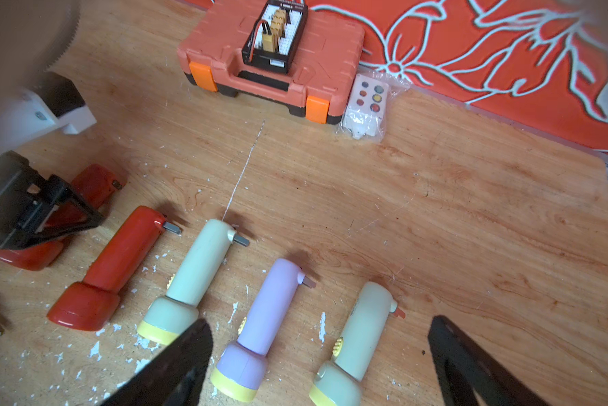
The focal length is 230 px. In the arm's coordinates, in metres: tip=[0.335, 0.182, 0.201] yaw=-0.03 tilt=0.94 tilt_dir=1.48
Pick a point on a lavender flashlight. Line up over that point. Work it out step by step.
Lavender flashlight: at (237, 374)
Going straight down, the gripper lands at: (307, 327)
Gap right in the image ≈ -0.063 m
Gap up in the image ≈ -0.036 m
Image right, in the arm's axes = (cos(yaw), sin(yaw)) = (cos(-0.03), sin(-0.03)) = (1.000, -0.030)
Image up, in the arm's axes = (-sin(yaw), cos(yaw)) = (0.030, 1.000)
Move = gap right · image right + gap up · image up = -0.063 · (1.000, -0.030) + (-0.036) · (0.030, 1.000) = (-0.064, -0.034) m
Goal = tip + move = (0.335, 0.182) + (-0.064, -0.034) = (0.271, 0.148) m
Length of the move = √((-0.064)² + (-0.034)²) = 0.072 m
Lined up before moving (within 0.02 m)? 0.072 ≥ 0.02, so no
